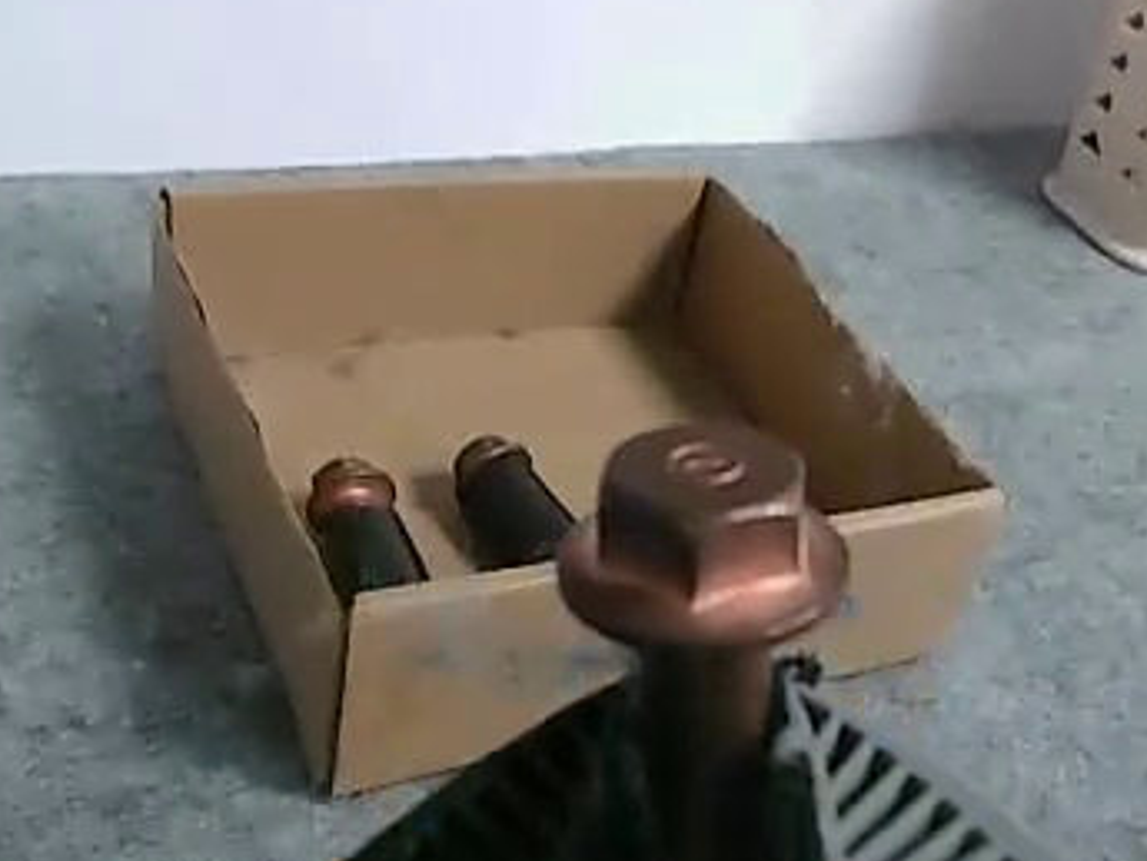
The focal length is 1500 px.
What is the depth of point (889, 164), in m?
0.630
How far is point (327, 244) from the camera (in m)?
0.394
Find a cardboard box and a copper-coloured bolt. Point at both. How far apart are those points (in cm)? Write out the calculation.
Cardboard box: at (563, 317), depth ≈ 44.8 cm
Copper-coloured bolt: at (703, 566), depth ≈ 10.8 cm
Difference in the image plane ≈ 7.8 cm
Depth difference = 44.8 - 10.8 = 34.0 cm
Distance = √(difference in the image plane² + depth difference²) = √(7.8² + 34.0²) = 34.9 cm
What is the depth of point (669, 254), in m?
0.453
